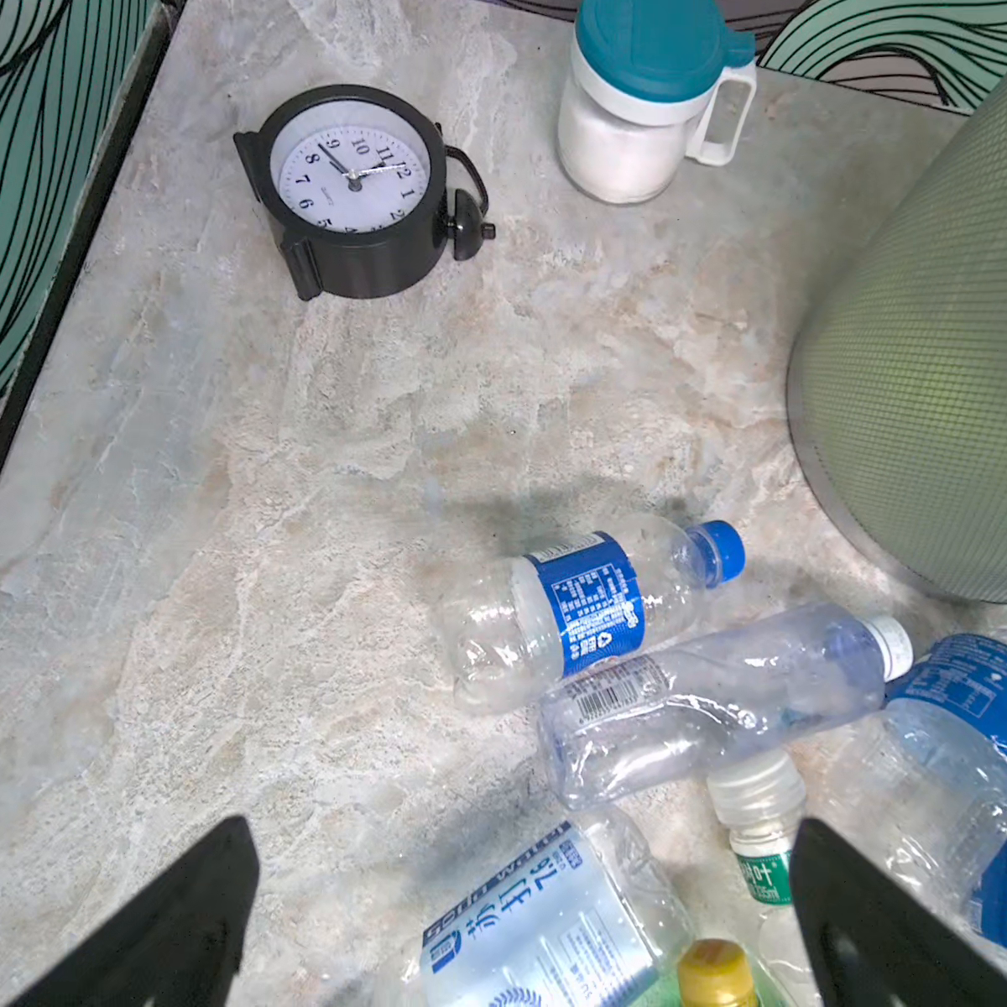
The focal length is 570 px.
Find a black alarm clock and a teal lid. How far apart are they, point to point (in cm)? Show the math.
Black alarm clock: at (346, 155), depth: about 32.2 cm
Teal lid: at (660, 47), depth: about 30.0 cm
Gap across the image: about 17.8 cm
Depth gap = 32.2 - 30.0 = 2.2 cm
Total distance = sqrt(gap across the image^2 + depth gap^2) = sqrt(17.8^2 + 2.2^2) = 17.9 cm
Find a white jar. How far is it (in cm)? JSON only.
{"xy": [637, 99], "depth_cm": 30.2}
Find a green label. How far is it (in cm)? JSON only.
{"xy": [765, 872], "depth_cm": 24.5}
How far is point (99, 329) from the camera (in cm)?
30.9
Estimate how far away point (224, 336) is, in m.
0.317
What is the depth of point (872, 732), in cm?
29.1
